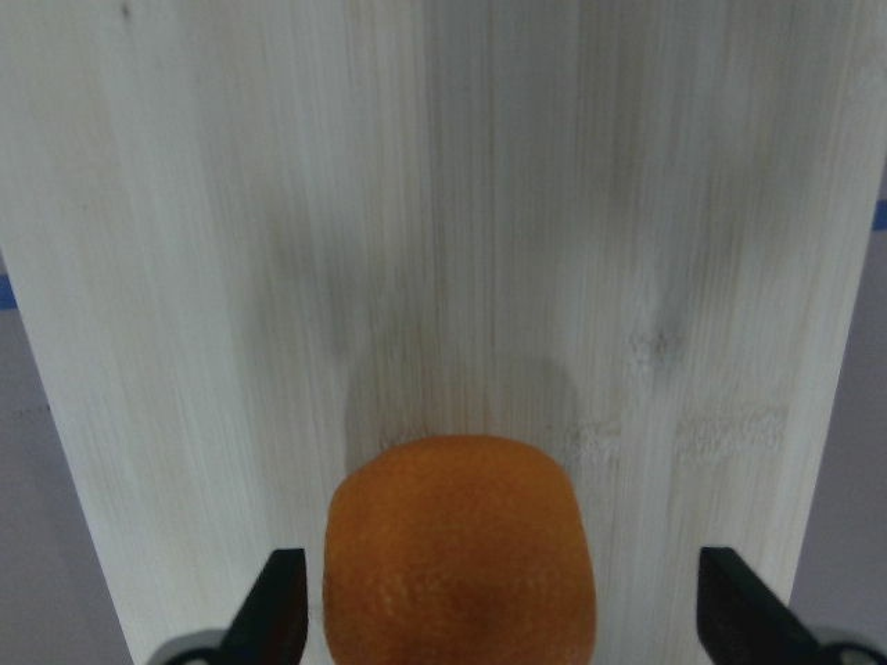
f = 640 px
**Question:** Should the TCP slide left or right to align with the orange?
**Answer:** Left

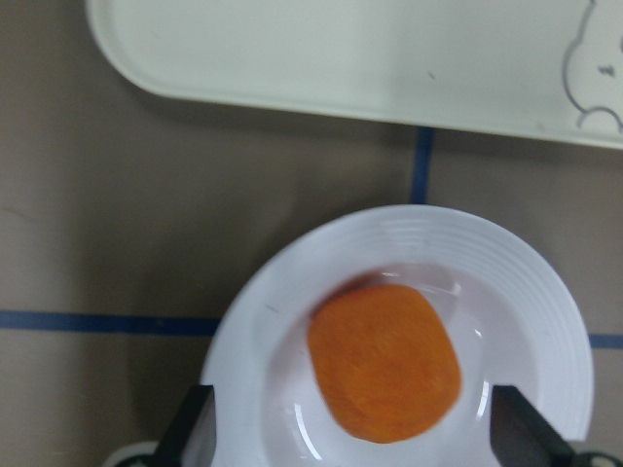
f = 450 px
**Question:** Should the TCP slide left or right to align with the round plate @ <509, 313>?
**Answer:** Right

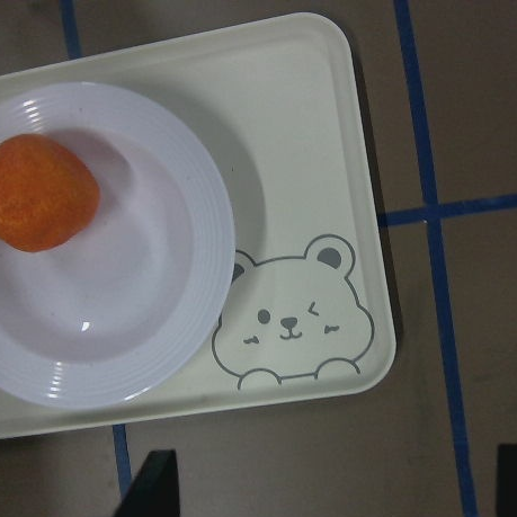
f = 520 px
**Question:** Should the TCP slide left or right to align with the tray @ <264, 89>?
**Answer:** Left

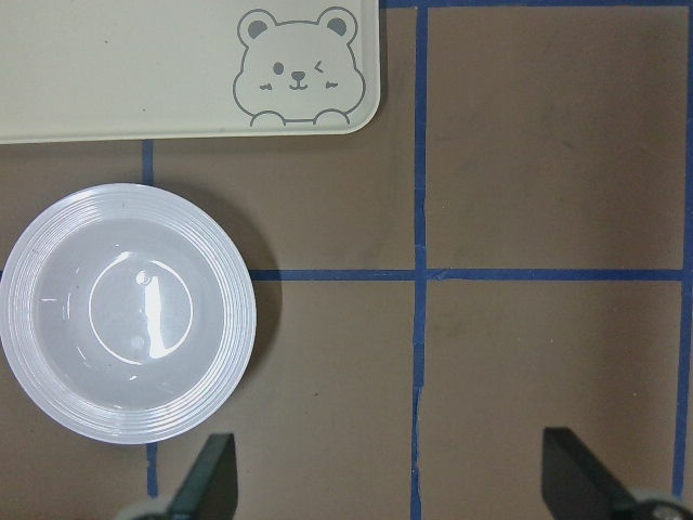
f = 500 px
**Question:** Should the TCP slide left or right to align with the tray @ <97, 69>?
**Answer:** Left

